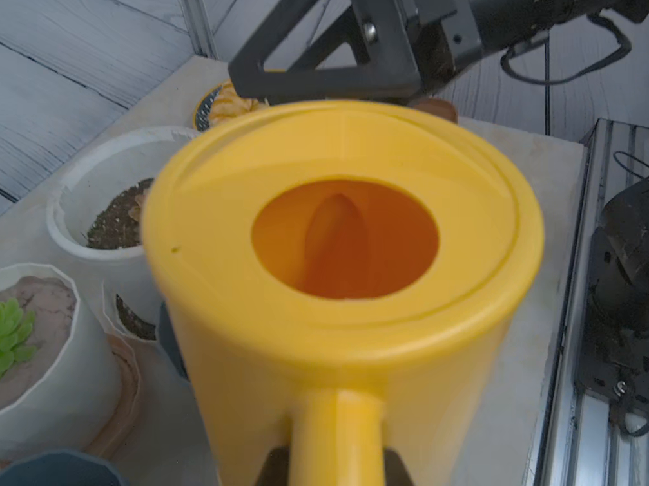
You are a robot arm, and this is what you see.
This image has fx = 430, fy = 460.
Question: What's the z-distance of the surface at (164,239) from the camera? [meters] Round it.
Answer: 0.09 m

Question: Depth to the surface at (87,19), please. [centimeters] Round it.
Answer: 64 cm

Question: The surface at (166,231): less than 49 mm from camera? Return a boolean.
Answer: false

